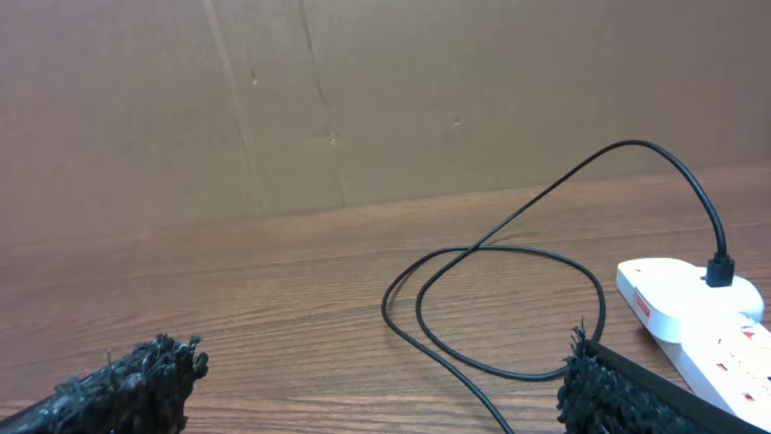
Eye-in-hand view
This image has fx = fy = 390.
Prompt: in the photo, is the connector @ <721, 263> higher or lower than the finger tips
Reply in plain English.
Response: In the photo, the connector @ <721, 263> appears higher than the finger tips.

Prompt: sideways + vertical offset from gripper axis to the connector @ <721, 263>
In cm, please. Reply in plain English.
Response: To line the gripper up with the connector @ <721, 263> in its own frame, it should move 23.0cm right and 6.8cm down.

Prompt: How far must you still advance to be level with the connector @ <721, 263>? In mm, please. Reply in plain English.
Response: Along the tool axis, the connector @ <721, 263> sits beyond the tool tip by 157mm.

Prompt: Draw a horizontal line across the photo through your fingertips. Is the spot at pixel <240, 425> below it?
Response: Yes.

